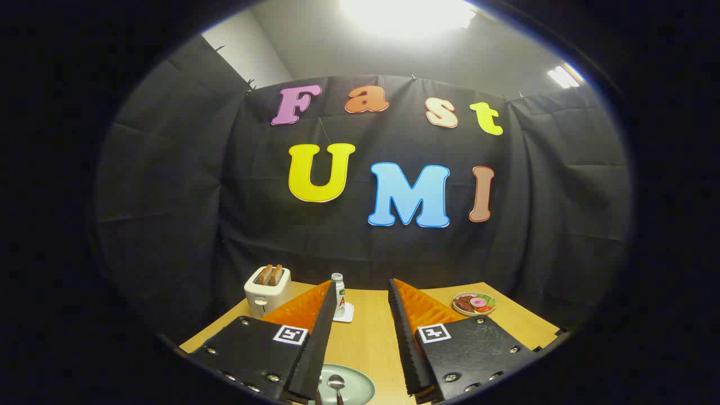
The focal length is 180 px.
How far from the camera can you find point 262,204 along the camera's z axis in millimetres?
681

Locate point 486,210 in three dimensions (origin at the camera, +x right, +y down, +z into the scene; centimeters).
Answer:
(56.0, 1.9, 69.8)

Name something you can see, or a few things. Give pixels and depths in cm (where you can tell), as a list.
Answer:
- white toaster [266,291]: 36.4 cm
- light wooden table [365,337]: 40.1 cm
- pale green plate [360,382]
- white coaster [347,315]: 50.3 cm
- small bottle [338,293]
- spoon [336,385]

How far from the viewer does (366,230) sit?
693 millimetres

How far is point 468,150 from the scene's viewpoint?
68.9 centimetres

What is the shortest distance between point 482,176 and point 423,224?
0.387 m

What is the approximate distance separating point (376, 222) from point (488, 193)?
54.5 cm

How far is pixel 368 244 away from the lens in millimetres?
695

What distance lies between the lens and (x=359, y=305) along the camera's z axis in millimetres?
590

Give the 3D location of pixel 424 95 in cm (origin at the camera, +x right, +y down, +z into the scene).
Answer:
(29.1, -61.7, 68.4)

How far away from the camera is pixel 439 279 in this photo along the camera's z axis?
2.325 ft

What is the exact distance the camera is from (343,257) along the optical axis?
0.695 meters

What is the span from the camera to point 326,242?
0.691 metres

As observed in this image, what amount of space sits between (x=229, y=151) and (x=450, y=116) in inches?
43.29

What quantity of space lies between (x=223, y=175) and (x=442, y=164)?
101.8 centimetres
